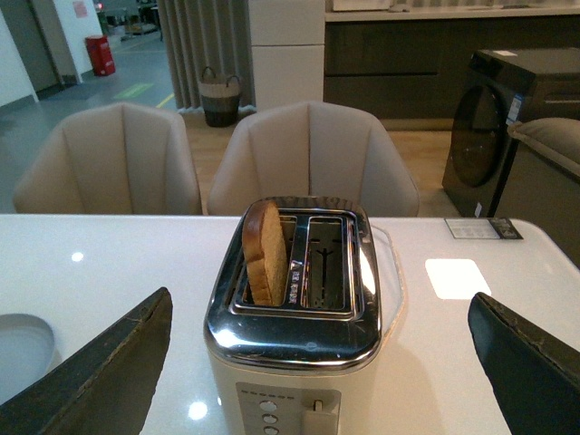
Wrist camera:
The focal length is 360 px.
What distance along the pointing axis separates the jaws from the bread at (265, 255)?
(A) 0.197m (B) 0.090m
(A)
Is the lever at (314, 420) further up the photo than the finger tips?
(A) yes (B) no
(B)
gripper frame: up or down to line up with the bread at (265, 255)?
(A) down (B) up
(A)
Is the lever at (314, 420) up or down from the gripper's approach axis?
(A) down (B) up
(A)
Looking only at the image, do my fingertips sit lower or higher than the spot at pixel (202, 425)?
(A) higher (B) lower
(A)
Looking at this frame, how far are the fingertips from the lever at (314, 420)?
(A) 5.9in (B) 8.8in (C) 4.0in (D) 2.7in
(B)
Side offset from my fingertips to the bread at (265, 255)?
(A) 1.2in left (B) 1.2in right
(A)
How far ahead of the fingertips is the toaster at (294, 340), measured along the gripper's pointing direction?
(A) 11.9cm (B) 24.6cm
(A)
